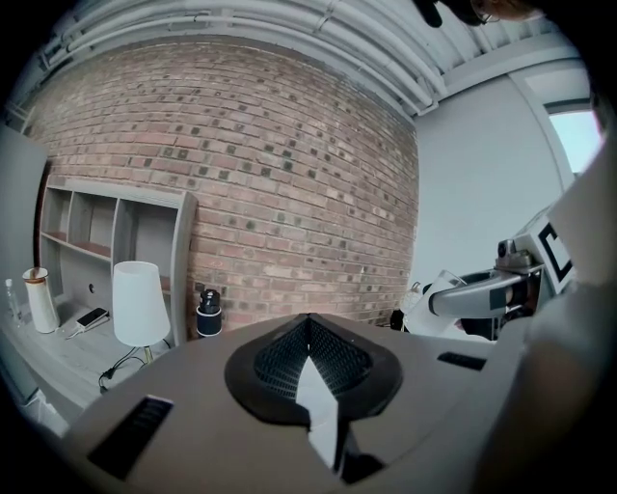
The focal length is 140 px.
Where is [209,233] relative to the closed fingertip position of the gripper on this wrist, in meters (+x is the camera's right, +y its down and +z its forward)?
(-0.378, -0.101, 0.388)

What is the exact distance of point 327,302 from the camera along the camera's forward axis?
2.348ft

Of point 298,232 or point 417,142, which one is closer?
point 298,232

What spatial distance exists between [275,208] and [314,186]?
8.38 inches

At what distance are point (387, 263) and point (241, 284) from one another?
2.770 ft

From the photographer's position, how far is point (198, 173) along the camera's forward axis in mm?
459

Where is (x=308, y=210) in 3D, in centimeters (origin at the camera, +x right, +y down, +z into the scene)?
(1.1, -15.5, 64.1)

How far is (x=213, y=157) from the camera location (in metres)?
0.473

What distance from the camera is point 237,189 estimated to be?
0.524m

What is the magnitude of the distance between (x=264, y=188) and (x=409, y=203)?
1.005m

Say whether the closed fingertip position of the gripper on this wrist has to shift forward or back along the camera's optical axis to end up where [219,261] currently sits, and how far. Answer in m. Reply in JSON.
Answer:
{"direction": "forward", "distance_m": 0.410}

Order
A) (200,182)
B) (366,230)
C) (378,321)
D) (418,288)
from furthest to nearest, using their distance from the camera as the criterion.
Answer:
(378,321), (366,230), (418,288), (200,182)

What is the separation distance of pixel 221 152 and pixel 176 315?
0.626 metres

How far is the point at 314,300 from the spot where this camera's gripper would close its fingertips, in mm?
618

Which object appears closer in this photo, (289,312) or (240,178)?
(240,178)

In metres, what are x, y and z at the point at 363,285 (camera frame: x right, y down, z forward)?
(0.334, 0.232, 0.802)

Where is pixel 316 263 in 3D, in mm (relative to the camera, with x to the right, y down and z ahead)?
(47, 87, 676)

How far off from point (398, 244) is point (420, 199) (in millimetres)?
475

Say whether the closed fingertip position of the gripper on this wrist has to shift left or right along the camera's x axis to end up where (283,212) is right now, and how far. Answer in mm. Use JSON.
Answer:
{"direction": "left", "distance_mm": 103}

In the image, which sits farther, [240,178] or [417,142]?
[417,142]

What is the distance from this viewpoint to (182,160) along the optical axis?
0.426m

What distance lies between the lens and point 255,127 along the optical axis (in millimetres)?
519

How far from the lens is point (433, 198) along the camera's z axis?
882 millimetres

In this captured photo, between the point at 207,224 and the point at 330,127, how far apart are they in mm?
760

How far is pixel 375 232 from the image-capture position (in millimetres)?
806

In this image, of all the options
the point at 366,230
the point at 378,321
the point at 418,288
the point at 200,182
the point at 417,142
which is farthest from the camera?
the point at 417,142

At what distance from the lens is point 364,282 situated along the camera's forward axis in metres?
0.803
